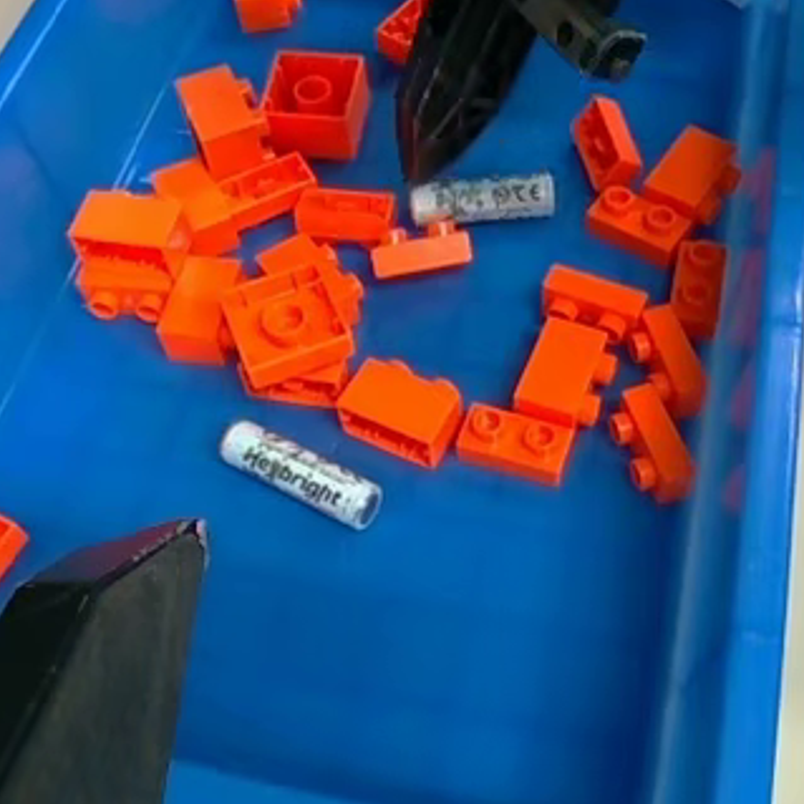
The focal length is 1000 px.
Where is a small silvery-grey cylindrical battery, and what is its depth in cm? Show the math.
Position in the image: (248, 449)
Opposite edges: (226, 435), (376, 513)
Apparent size = sqrt((376 - 226)**2 + (513 - 435)**2) = 169 px
Physical size ~ 4.6 cm
Depth = focal length * physical size / apparent size = 1000 * 4.6 / 169 = 27.2 cm
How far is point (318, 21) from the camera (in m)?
0.356
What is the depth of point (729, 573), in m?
0.202
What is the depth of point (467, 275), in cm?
30.1
